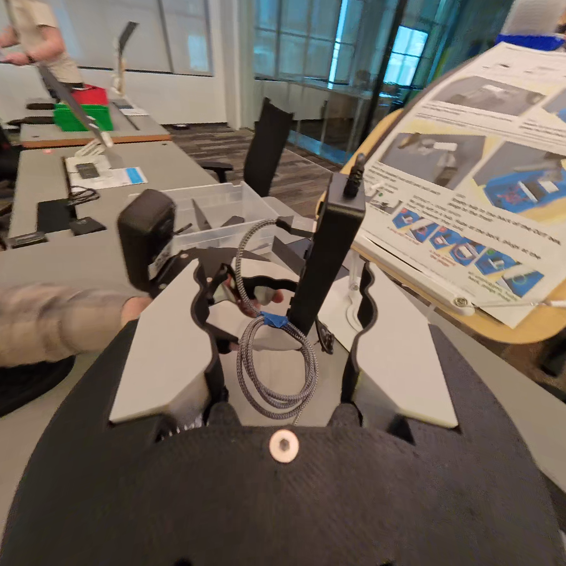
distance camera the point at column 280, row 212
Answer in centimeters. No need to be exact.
roughly 76 cm
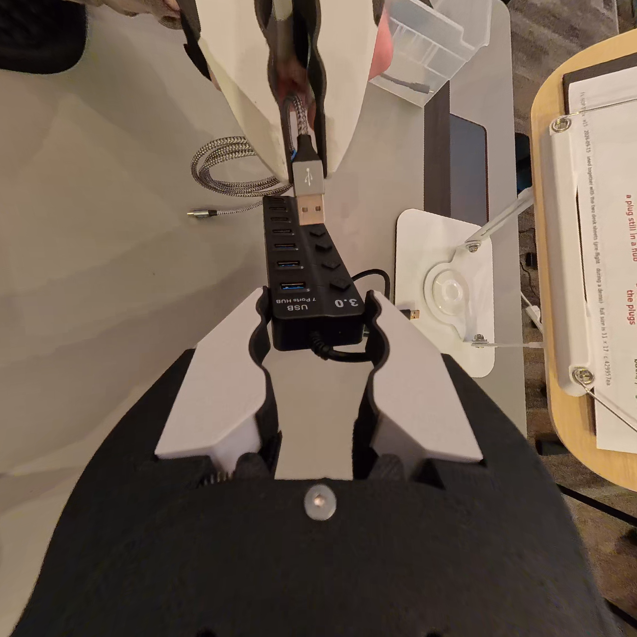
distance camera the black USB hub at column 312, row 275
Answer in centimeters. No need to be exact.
roughly 14 cm
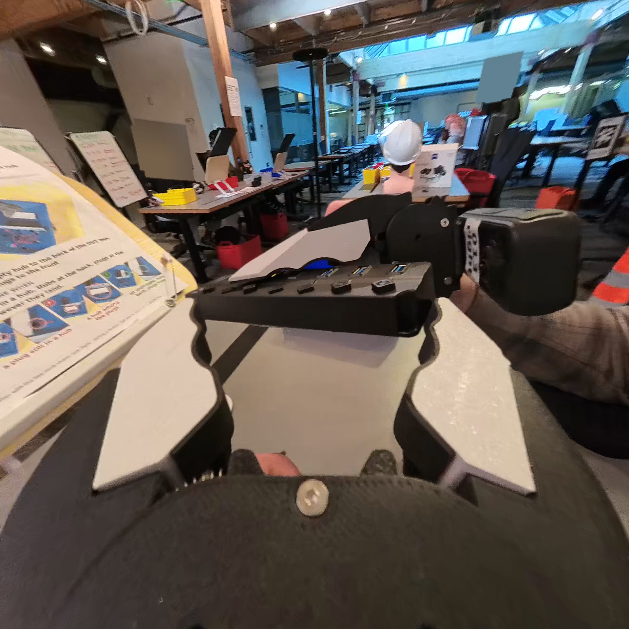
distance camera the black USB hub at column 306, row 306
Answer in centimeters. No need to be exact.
roughly 13 cm
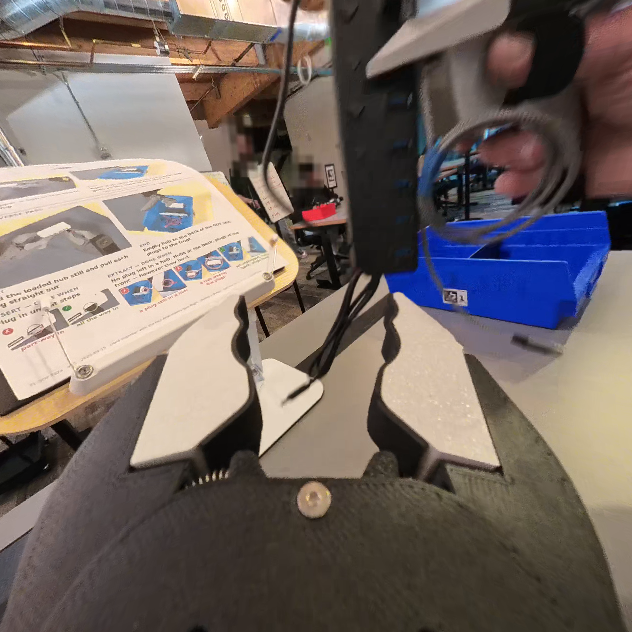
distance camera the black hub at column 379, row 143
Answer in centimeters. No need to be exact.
roughly 16 cm
